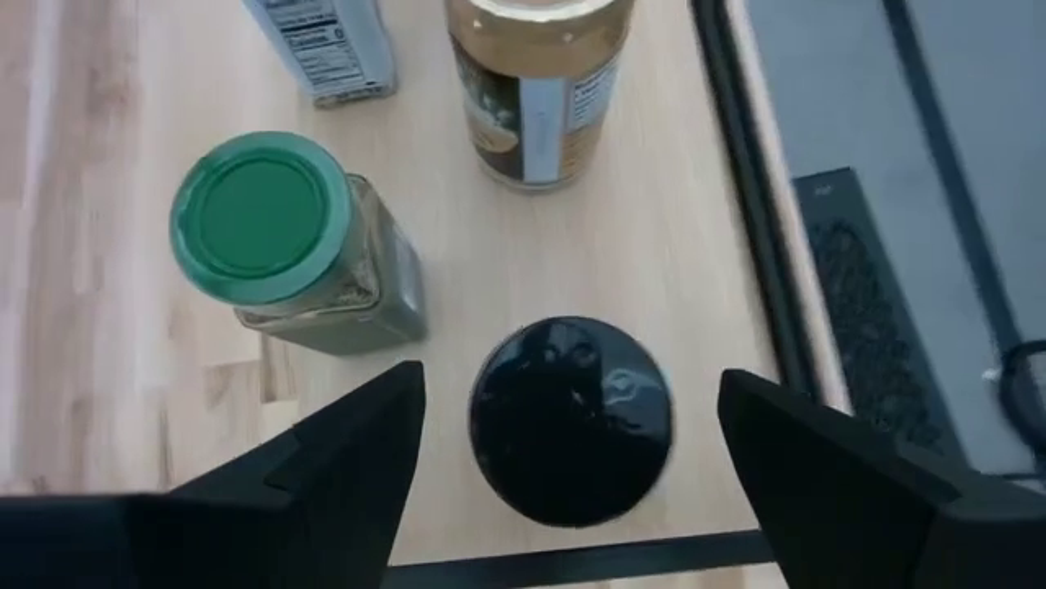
Query: How wide is the dark lid seen at (572, 403) from the gripper's point of view?
a: 0.019 m
b: 0.009 m
c: 0.041 m
Result: c: 0.041 m
Query: Which is farther away in this picture, the tan cylinder or the dark lid seen at (572, 403)?
a: the tan cylinder
b: the dark lid
Result: a: the tan cylinder
